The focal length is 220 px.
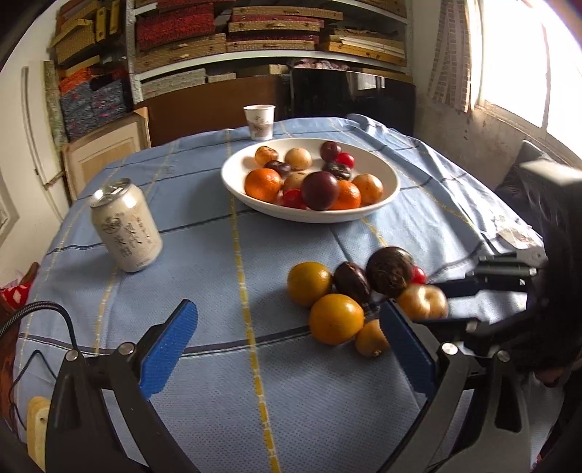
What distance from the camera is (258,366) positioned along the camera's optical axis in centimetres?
14.3

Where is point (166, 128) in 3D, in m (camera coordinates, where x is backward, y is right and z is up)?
(-1.043, -0.705, 0.647)

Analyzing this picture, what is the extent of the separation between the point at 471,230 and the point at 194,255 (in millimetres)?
354

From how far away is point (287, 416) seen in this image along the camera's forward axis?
11.4cm

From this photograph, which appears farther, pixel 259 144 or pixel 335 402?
pixel 259 144

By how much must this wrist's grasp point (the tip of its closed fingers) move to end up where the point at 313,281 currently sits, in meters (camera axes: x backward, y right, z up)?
(-0.033, 0.019, 0.004)

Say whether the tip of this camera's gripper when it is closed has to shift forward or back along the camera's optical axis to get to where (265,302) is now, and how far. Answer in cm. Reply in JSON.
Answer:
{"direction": "forward", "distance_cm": 5.4}

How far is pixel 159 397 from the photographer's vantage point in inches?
4.57

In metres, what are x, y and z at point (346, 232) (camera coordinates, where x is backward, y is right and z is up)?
(-0.248, 0.067, 0.008)

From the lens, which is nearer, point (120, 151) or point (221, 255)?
point (221, 255)

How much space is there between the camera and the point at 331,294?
0.505 ft

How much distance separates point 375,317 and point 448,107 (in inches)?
66.24

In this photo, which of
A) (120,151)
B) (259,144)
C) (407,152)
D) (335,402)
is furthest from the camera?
(120,151)

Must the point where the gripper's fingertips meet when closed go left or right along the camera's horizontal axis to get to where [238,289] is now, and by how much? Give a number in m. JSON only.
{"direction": "left", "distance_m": 0.044}

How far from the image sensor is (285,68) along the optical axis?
113.2 cm

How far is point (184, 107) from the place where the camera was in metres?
1.01

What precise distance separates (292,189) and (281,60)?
1.37m

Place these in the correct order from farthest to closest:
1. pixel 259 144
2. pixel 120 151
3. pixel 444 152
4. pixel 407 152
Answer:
pixel 444 152
pixel 120 151
pixel 407 152
pixel 259 144

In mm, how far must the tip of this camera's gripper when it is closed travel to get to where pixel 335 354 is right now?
64

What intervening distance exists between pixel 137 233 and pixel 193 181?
0.642 feet

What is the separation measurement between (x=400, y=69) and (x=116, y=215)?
1.92 m

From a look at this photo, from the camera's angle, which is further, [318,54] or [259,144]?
[318,54]

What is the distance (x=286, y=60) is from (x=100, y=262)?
149.1 centimetres

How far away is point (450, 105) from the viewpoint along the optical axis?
3.213 ft

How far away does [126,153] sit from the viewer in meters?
0.96

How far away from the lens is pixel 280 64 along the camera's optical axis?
1094mm

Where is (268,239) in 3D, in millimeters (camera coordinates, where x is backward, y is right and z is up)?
(-241, -21, 0)
